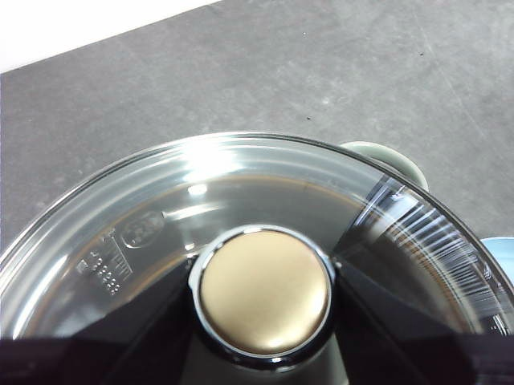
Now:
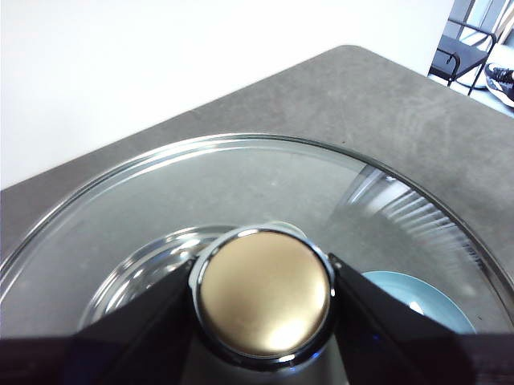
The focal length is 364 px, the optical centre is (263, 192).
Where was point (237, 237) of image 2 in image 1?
moved
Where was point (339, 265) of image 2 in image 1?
on the gripper
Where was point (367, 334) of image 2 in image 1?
on the gripper
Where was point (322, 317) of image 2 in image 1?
moved
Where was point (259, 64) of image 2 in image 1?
out of view
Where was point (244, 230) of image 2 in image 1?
moved
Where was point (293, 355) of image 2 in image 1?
moved
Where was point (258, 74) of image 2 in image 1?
out of view
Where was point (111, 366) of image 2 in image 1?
on the gripper
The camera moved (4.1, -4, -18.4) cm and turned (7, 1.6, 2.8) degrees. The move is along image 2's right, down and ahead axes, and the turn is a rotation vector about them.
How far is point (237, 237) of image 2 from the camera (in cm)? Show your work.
In image 1: it moved, so can't triangulate
Estimated depth: about 10.9 cm
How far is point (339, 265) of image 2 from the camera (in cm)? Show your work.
In image 1: it moves with the camera, so can't triangulate
Estimated depth: about 11.8 cm
